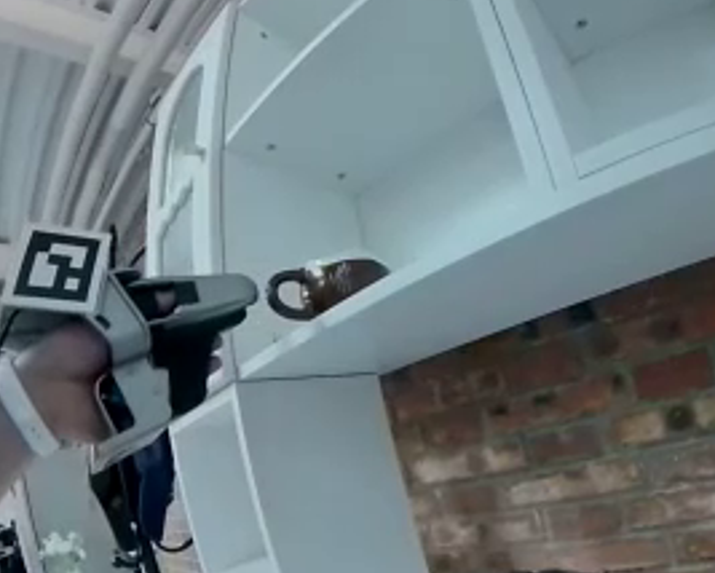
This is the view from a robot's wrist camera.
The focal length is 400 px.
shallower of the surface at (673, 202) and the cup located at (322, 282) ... the surface at (673, 202)
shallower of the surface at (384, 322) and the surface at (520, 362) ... the surface at (384, 322)
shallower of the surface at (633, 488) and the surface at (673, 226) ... the surface at (673, 226)
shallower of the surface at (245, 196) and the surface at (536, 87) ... the surface at (536, 87)
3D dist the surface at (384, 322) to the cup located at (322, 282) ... 77 mm
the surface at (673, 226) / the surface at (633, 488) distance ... 368 mm
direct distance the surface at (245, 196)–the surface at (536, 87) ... 446 mm
